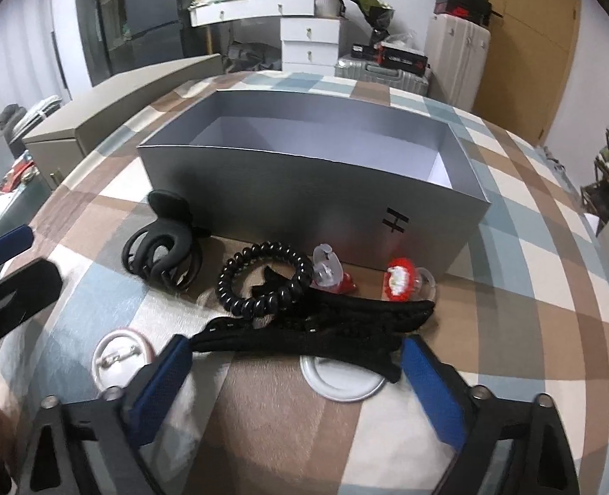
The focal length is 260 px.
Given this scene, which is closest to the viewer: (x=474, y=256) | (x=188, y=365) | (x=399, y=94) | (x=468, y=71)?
(x=188, y=365)

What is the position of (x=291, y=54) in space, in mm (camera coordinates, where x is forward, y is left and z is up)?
(1258, 73, 1162)

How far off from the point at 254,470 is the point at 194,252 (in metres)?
0.11

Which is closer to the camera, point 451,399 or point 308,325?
point 451,399

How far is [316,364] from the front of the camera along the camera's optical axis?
0.11 m

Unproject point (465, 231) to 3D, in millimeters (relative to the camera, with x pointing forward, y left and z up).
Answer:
(107, -76, 9)

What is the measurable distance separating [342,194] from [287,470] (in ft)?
0.41

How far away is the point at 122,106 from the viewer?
11.08 inches

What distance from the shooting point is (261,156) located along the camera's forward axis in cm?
11.0

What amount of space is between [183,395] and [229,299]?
0.05 metres

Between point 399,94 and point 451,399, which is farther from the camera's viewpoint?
point 399,94

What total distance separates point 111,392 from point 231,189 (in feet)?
0.35

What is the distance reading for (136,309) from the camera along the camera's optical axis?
0.407ft

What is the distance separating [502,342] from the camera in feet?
0.39

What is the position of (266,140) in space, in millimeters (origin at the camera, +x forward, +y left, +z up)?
(206, 31, 90)

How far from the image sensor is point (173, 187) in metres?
0.14

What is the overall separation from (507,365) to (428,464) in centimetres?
7.6

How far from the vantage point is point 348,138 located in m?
0.19

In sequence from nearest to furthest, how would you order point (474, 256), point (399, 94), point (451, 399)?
point (451, 399) < point (474, 256) < point (399, 94)

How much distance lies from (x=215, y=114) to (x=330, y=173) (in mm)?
134

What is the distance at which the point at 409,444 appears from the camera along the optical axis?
87 millimetres

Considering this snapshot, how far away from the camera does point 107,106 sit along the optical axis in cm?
25.8

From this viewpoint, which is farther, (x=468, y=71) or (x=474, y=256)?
(x=468, y=71)
